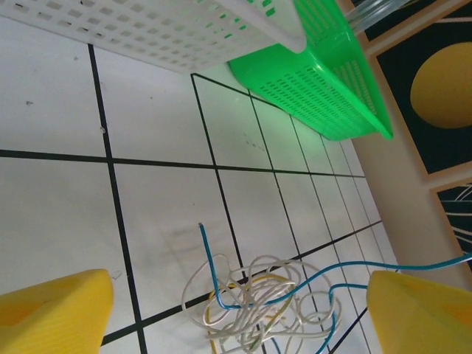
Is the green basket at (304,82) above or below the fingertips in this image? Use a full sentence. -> In the image, the green basket at (304,82) is above the fingertips.
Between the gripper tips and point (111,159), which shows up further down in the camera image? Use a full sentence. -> The gripper tips are further down in the camera image.
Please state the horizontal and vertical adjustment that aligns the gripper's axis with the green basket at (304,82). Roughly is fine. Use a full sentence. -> Centering the claw on the green basket at (304,82) means moving it 8 cm to the right and 2 cm up.
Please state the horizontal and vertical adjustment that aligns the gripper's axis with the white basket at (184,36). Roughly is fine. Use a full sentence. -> Centering the claw on the white basket at (184,36) means moving it 4 cm to the left and 7 cm up.
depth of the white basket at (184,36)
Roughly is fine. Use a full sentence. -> The range from the camera to the white basket at (184,36) is 20 cm.
